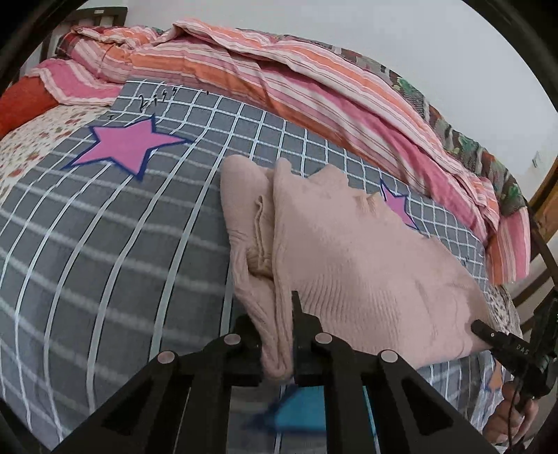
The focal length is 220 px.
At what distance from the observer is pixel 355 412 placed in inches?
1.75

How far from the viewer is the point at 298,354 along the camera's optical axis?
77 millimetres

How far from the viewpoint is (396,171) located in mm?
403

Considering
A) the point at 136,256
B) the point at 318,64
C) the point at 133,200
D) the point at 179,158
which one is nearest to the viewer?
the point at 136,256

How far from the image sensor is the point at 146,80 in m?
0.263

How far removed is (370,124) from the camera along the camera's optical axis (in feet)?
1.163

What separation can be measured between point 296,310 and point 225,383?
0.176ft

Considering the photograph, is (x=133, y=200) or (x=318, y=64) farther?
(x=318, y=64)

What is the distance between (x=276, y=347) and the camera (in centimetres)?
8.6

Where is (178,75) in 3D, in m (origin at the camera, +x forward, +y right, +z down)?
(0.311, -0.204, -0.347)

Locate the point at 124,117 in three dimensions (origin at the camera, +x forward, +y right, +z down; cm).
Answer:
(24.6, -25.4, -21.0)

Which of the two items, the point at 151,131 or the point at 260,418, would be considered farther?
the point at 151,131

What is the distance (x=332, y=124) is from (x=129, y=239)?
0.392 meters

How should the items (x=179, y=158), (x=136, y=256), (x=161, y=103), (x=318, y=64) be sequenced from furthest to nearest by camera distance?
(x=318, y=64)
(x=161, y=103)
(x=179, y=158)
(x=136, y=256)

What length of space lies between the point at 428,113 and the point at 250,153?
53.6 centimetres

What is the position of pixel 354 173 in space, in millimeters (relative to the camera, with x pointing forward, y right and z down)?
(359, 142, -126)

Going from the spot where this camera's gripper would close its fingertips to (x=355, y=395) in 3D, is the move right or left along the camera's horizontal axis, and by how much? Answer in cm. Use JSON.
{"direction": "right", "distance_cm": 2.5}

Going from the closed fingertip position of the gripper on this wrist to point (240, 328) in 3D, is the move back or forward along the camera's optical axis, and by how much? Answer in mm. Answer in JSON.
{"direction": "back", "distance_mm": 38}

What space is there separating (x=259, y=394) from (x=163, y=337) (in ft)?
0.228

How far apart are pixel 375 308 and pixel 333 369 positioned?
104 mm

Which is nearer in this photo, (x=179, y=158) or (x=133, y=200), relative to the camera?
(x=133, y=200)

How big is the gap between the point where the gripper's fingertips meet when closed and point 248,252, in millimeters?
35

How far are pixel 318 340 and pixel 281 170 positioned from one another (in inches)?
7.10

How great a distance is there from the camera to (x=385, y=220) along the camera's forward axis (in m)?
0.275

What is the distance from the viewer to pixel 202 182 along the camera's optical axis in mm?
214

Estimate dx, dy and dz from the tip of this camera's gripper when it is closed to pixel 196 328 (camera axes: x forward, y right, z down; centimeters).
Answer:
(-0.8, -5.0, 1.9)

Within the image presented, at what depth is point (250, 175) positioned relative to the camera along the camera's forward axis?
0.629ft
